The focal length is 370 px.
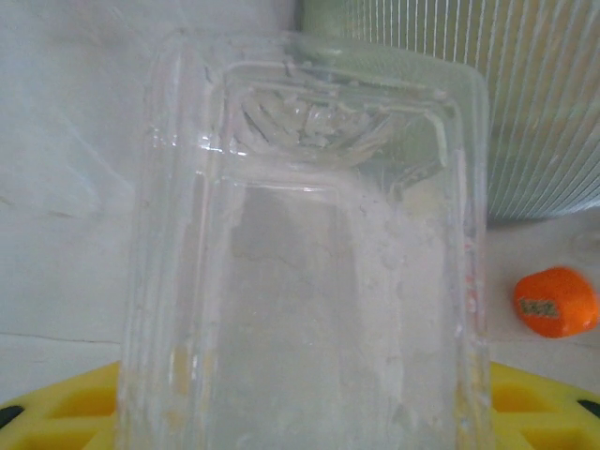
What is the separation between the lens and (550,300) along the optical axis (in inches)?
6.36

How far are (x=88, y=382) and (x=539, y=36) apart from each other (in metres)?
0.127

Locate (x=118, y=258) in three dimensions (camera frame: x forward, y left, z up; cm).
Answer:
(15.1, 7.3, -1.3)

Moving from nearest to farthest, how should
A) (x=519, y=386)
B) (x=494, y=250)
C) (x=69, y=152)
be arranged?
(x=519, y=386)
(x=69, y=152)
(x=494, y=250)

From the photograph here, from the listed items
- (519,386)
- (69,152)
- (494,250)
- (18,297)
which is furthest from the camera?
(494,250)

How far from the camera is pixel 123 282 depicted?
14.9cm

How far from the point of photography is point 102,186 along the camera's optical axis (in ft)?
0.522

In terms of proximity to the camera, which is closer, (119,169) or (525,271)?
(119,169)

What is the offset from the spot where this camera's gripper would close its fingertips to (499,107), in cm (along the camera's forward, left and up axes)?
(1.8, -6.1, 7.1)

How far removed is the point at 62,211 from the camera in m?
0.153

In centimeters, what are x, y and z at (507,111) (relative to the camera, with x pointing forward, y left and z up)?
(11.0, -6.4, 3.5)

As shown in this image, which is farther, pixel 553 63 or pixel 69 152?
pixel 69 152

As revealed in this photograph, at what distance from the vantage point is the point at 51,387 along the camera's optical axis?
68 mm

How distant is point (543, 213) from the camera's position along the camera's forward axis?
0.159 meters

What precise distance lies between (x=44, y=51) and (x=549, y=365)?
0.287 m

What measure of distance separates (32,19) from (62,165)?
0.261 ft

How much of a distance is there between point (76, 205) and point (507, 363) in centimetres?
20.9

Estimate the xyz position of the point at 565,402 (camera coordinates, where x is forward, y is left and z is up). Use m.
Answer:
(0.062, -0.046, -0.030)

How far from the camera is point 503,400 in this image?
2.51 inches

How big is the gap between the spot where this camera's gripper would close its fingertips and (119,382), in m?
0.042

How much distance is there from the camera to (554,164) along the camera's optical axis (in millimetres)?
121

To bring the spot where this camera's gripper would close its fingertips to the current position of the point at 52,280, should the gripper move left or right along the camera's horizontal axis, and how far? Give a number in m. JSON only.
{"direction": "left", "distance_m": 0.096}

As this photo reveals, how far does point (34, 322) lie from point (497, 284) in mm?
208

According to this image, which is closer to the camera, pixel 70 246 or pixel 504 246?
pixel 70 246

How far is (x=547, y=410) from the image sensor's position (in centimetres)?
6.0

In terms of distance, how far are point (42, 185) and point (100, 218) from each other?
0.093ft

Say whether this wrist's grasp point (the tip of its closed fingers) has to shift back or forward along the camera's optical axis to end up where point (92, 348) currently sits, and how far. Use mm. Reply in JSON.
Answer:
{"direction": "forward", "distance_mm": 47}
